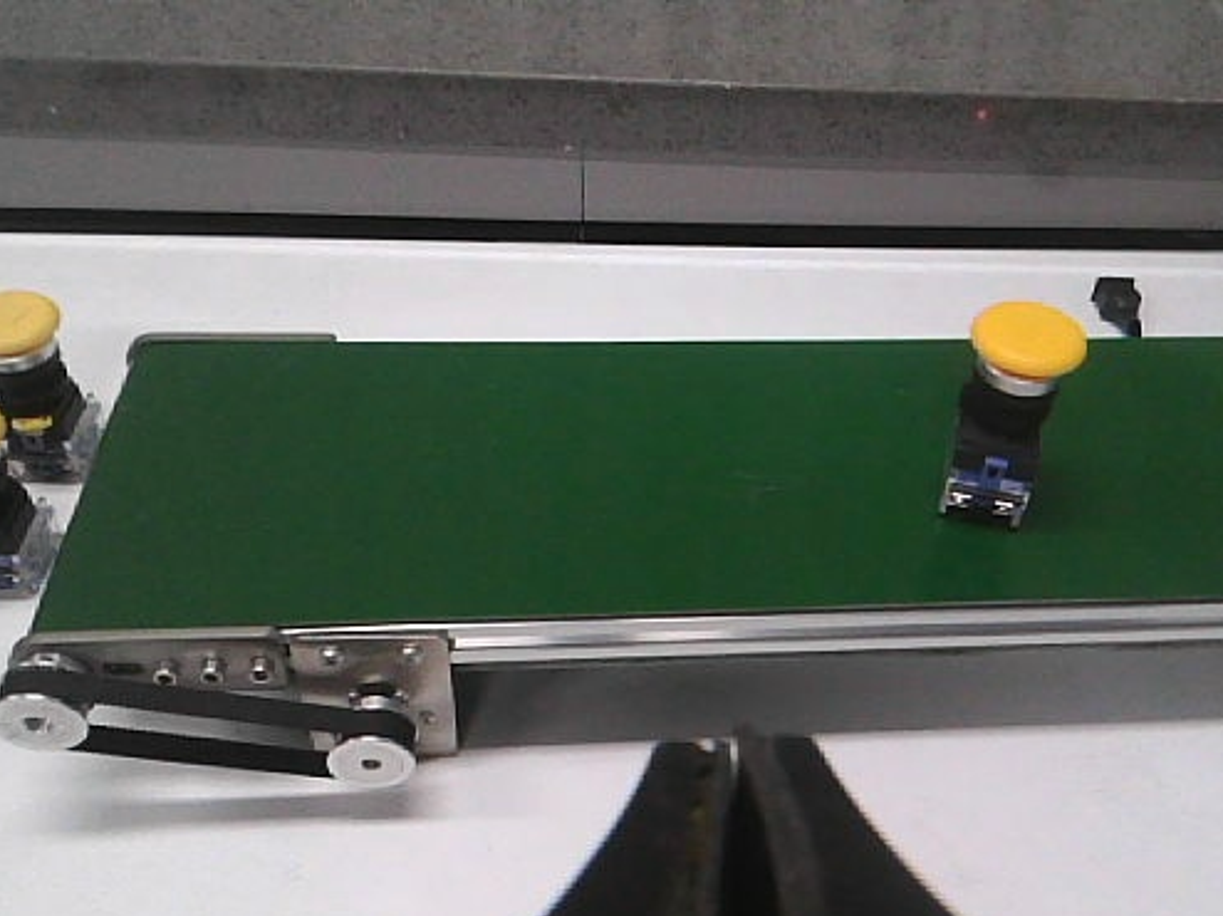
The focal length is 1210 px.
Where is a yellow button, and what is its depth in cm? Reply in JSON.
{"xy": [1031, 340], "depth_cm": 40.7}
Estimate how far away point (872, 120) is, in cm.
63.3
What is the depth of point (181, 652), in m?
0.380
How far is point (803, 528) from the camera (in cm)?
43.2
